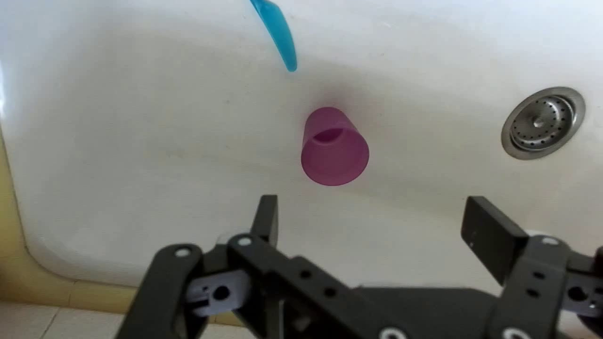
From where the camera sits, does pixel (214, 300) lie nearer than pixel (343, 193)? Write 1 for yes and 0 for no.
1
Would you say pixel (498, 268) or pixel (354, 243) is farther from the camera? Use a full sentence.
Of pixel (498, 268) and pixel (354, 243), the more remote from the camera is pixel (354, 243).
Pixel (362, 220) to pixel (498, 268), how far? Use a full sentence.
The actual distance between pixel (362, 220) and pixel (498, 268) is close to 412 millimeters.
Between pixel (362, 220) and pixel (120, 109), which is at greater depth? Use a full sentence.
Of pixel (362, 220) and pixel (120, 109), the one sitting further away is pixel (362, 220).
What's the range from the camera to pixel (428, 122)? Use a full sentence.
The z-distance from the camera to pixel (428, 122) is 459 millimeters.
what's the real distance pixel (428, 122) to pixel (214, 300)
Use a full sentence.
Measured point to point, pixel (428, 122) and pixel (214, 300) are 410 millimeters apart.
